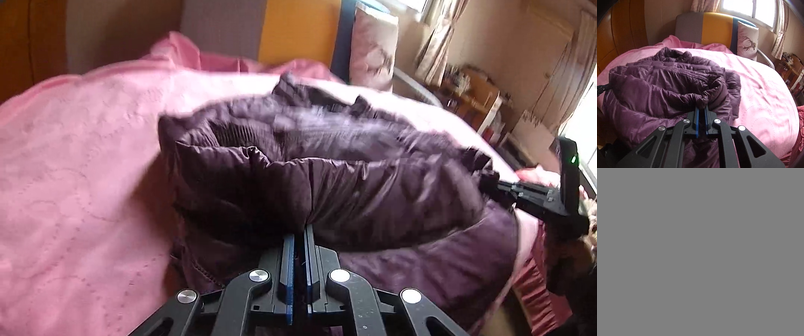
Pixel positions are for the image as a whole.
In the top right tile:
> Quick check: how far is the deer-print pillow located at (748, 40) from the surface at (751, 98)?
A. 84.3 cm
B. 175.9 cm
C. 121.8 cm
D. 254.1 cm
A
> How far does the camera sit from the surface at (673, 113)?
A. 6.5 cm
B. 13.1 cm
B
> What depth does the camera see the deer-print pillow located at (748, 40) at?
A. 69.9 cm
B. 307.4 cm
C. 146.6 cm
A
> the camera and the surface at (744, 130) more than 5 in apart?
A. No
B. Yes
A
